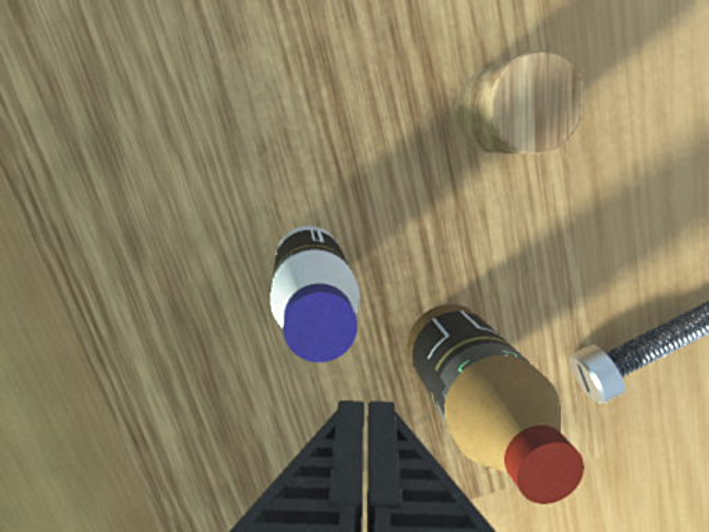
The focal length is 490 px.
direct distance the bottle at <317, 297>–the point at <633, 168> (mm):
256
the point at <524, 341> depth value (mm):
350
point-to-point distance the cylinder at <521, 104>–the point at <506, 33> (mm):
74
depth to the point at <492, 498> (mm):
380
the cylinder at <521, 104> vs the bottle at <317, 297> closest:
bottle
the bolt at <634, 353> camera range (mm):
335
the point at <492, 498> ↔ the bolt at <634, 353> distance (mm):
154
